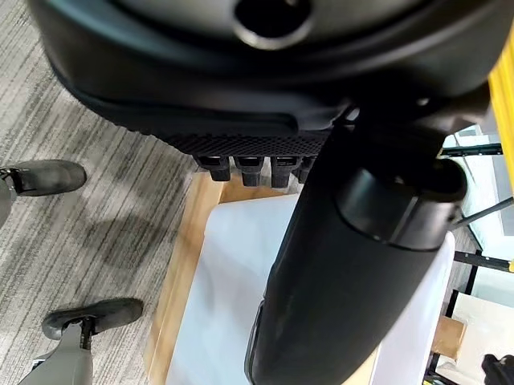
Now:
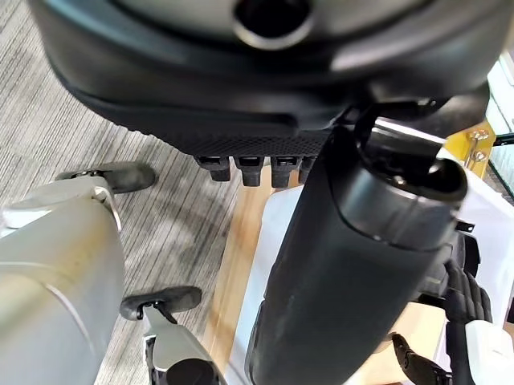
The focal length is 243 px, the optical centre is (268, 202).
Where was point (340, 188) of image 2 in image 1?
on the gripper
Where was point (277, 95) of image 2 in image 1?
on the gripper
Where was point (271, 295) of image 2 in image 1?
on the gripper
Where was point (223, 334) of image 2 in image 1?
[163, 349]
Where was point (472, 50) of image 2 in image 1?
on the gripper
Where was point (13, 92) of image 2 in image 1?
out of view
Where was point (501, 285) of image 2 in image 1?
[437, 300]
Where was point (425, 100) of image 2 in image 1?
on the gripper
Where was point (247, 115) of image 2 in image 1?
on the gripper
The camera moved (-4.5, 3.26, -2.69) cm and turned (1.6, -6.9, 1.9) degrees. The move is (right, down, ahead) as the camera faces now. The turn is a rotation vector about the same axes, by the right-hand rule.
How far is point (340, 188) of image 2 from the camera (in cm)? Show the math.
Match in image 1: it moves with the camera, so can't triangulate
Depth by eye ≈ 5.0 cm
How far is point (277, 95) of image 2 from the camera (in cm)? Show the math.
Match in image 1: it moves with the camera, so can't triangulate
Depth by eye ≈ 4.8 cm
